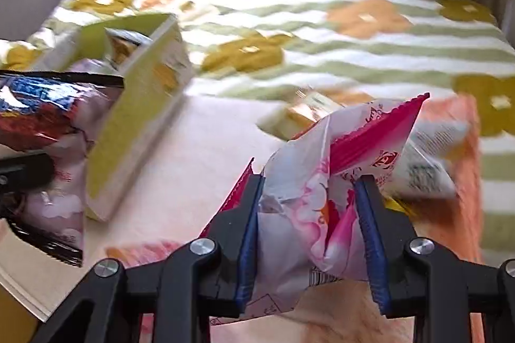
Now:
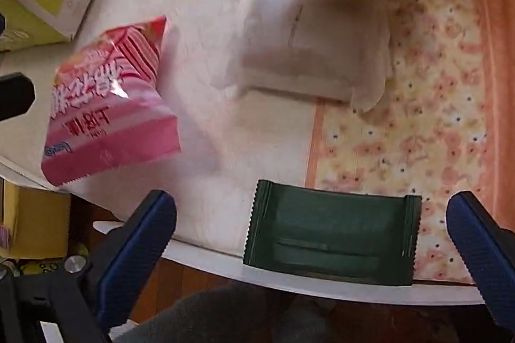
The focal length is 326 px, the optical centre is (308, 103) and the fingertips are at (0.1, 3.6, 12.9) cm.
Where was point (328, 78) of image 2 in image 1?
[316, 311]
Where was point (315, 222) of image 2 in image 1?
out of view
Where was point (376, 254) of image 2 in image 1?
out of view
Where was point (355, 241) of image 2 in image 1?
out of view
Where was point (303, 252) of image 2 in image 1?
out of view
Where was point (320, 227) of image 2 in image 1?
out of view
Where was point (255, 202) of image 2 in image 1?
out of view
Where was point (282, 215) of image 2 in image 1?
out of view
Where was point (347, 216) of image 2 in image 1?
out of view
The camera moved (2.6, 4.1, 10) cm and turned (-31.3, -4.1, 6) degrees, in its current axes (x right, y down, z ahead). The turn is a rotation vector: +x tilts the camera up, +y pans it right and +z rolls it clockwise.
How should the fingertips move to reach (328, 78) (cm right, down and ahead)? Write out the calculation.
Same point in image 1: (316, 311)
Lens distortion: too large to triangulate
Estimated depth ≈ 18.0 cm
Right of the camera = (x - centre x) * depth / focal length = (328 - 308) * 18.0 / 326 = 1.1 cm
Down from the camera = (y - centre y) * depth / focal length = (78 - 103) * 18.0 / 326 = -1.4 cm
Offset = (right, down, depth) - fingertips = (1.1, -1.4, 18.0) - (0.1, 3.6, 12.9) = (1.0, -5.0, 5.1) cm
Would the fingertips close on that exact spot? no
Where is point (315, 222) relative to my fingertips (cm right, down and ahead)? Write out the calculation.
Same point in image 1: out of view, so can't triangulate
Estimated depth ≈ 16.8 cm
Right of the camera ≈ 0.4 cm
Down from the camera ≈ 6.5 cm
Offset = (right, down, depth) - fingertips = (0.4, 6.5, 16.8) - (0.1, 3.6, 12.9) = (0.3, 2.9, 3.9) cm
Would the fingertips close on that exact spot? no
